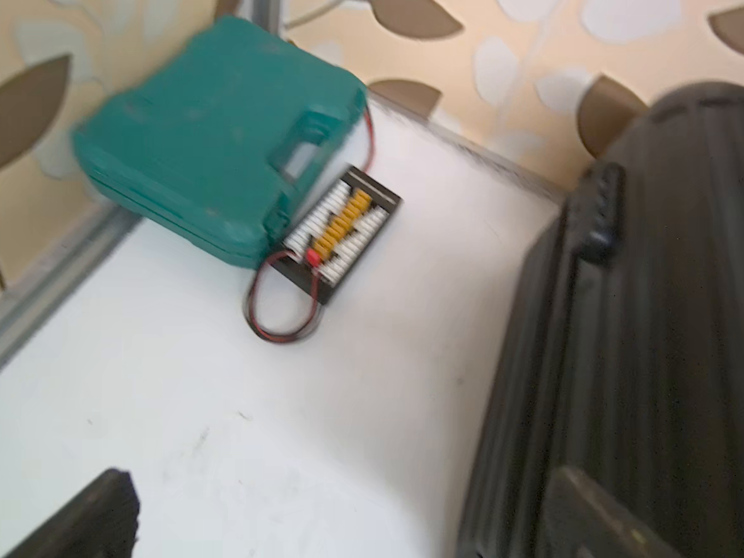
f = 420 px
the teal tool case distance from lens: 0.364 metres
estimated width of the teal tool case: 0.181 metres
